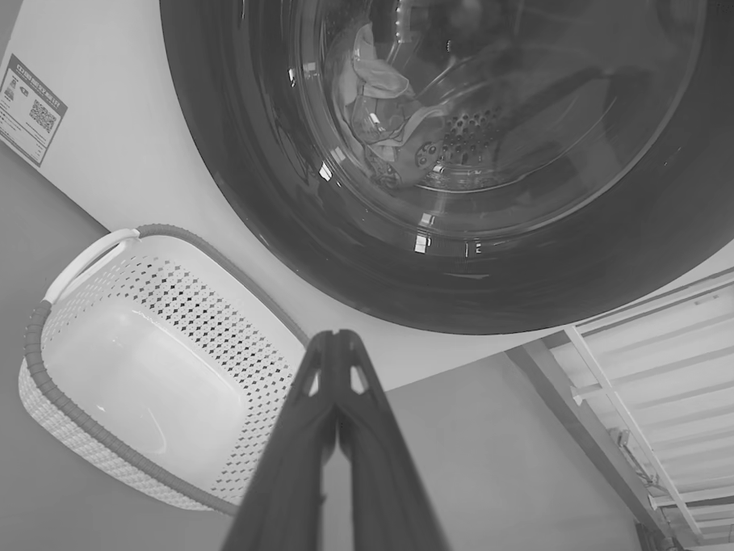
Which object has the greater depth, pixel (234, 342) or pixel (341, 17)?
Pixel (234, 342)
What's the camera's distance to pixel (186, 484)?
About 314 mm
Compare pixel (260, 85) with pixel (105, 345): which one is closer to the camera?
Pixel (260, 85)
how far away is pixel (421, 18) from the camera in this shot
About 352 mm
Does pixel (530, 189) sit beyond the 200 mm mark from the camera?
Yes
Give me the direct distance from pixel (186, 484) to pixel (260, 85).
About 329 mm
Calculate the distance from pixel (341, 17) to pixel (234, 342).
About 387 mm
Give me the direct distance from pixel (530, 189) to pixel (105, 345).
About 480 mm
